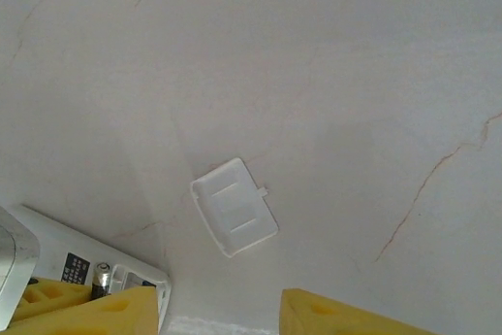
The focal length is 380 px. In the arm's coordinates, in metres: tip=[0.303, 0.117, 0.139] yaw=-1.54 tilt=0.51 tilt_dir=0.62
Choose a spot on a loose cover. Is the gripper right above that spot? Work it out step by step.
Loose cover: pixel (234, 206)
Spot straight below the gripper: (284, 219)
Offset right in the picture ≈ -0.030 m
Offset up in the picture ≈ 0.006 m
Picture right, in the arm's axes = (cos(yaw), sin(yaw)) = (cos(-1.54), sin(-1.54)) = (0.031, -1.000)
Picture up, in the arm's axes = (-sin(yaw), cos(yaw)) = (1.000, 0.031)
Move = offset right * picture right + offset up * picture up = -0.030 * (0.031, -1.000) + 0.006 * (1.000, 0.031) = (0.005, 0.030) m
Goal = tip + move = (0.303, 0.117) + (0.005, 0.030) = (0.308, 0.147) m
Distance to move = sqrt(0.005^2 + 0.030^2) = 0.030 m
Lined up (within 0.02 m)? 0.030 >= 0.02, so no
